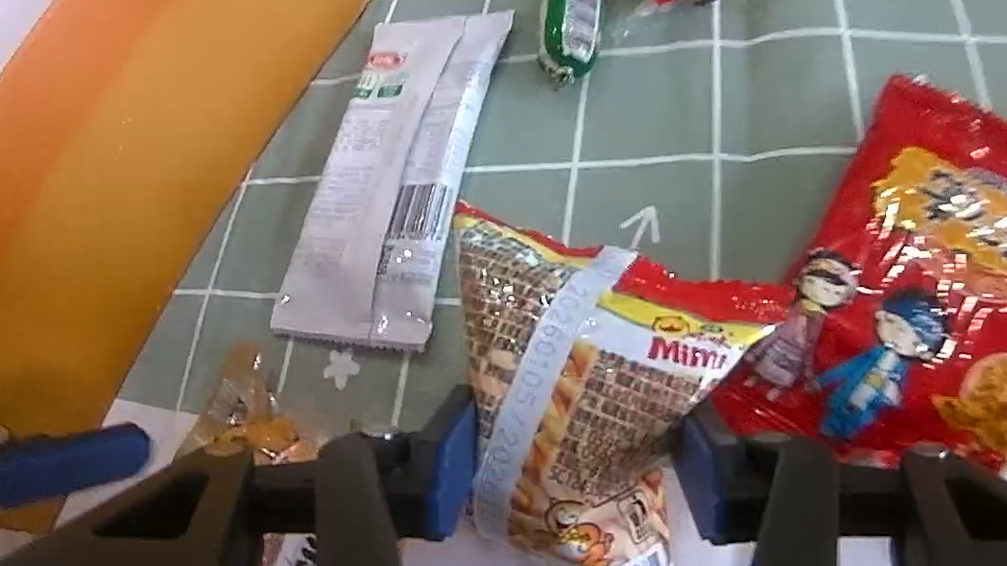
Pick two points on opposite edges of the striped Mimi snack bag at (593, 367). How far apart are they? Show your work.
Real size ≈ 6.2 cm
Endpoints: (543, 558), (624, 250)
Apparent size = √((624 - 543)² + (558 - 250)²) = 318 px
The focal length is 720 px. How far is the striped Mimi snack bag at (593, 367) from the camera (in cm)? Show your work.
Distance from the camera = focal length × real size / apparent size = 720 × 6.2 / 318 = 14.0 cm
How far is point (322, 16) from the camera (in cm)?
29.2
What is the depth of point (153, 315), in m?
0.26
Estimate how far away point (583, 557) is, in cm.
12.4
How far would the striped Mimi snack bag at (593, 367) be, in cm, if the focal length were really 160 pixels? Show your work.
Distance from the camera = focal length × real size / apparent size = 160 × 6.2 / 318 = 3.1 cm
